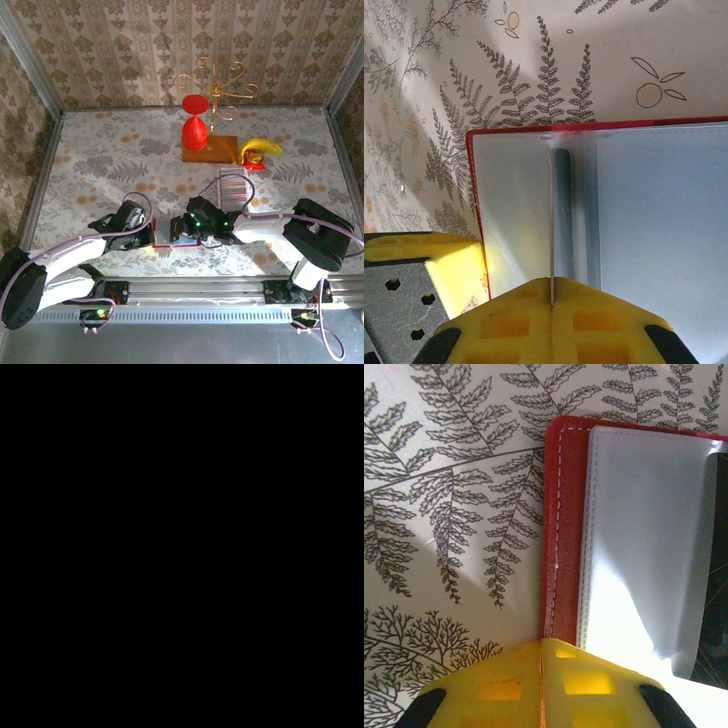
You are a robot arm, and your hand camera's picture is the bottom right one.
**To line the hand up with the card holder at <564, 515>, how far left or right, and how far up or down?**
Just 6 millimetres to the right and 43 millimetres up.

